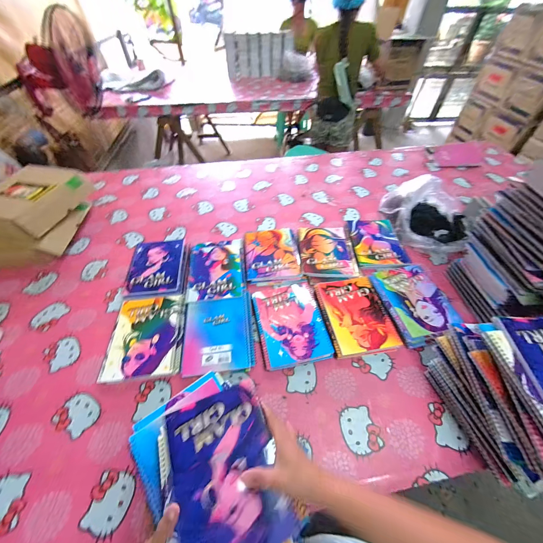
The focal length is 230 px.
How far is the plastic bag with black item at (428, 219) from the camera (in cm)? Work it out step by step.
Endpoints: (403, 182), (453, 253)
Real size ≈ 28.7 cm
Size in pixels = √((453 − 403)² + (253 − 182)²) = 87 px
Distance from the camera = focal length × real size ÷ size in pixels = 230 × 28.7 ÷ 87 = 75.9 cm
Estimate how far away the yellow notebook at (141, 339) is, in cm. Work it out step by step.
Endpoints: (140, 298), (140, 378)
Real size ≈ 19.5 cm
Size in pixels = 378 − 298 = 80 px
Distance from the camera = focal length × real size ÷ size in pixels = 230 × 19.5 ÷ 80 = 56.1 cm
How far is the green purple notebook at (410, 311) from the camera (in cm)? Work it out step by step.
Endpoints: (379, 270), (424, 346)
Real size ≈ 23.3 cm
Size in pixels = √((424 − 379)² + (346 − 270)²) = 88 px
Distance from the camera = focal length × real size ÷ size in pixels = 230 × 23.3 ÷ 88 = 60.9 cm
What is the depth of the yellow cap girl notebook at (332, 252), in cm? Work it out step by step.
Endpoints: (299, 252), (353, 252)
Real size ≈ 16.9 cm
Size in pixels = 353 − 299 = 54 px
Distance from the camera = focal length × real size ÷ size in pixels = 230 × 16.9 ÷ 54 = 72.0 cm
